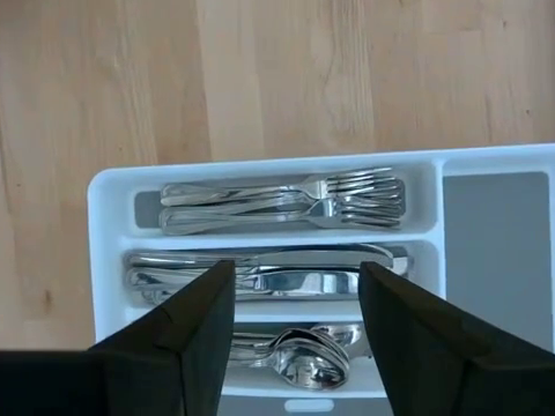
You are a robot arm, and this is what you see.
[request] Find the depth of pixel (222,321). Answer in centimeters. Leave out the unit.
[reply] 8.2
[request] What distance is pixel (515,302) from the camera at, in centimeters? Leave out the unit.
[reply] 32.1
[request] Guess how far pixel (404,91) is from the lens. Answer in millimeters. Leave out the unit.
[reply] 319
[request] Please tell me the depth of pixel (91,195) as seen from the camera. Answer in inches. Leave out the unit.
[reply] 10.9
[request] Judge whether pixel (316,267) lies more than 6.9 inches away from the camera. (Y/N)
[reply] Y.
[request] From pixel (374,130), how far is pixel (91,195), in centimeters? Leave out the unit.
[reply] 23.2
